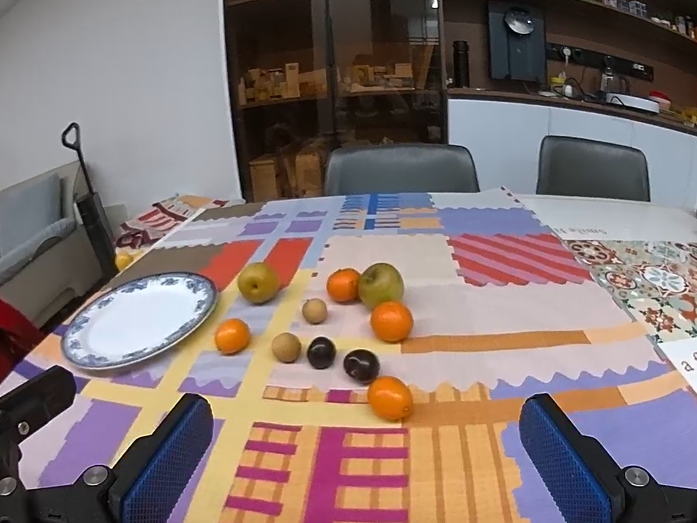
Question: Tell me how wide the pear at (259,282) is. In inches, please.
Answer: 2.0in

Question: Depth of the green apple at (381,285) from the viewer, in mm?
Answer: Approximately 382mm.

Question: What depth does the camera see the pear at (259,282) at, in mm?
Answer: 413mm or so.

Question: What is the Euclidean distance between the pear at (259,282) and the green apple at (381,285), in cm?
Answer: Best guess: 14.1cm.

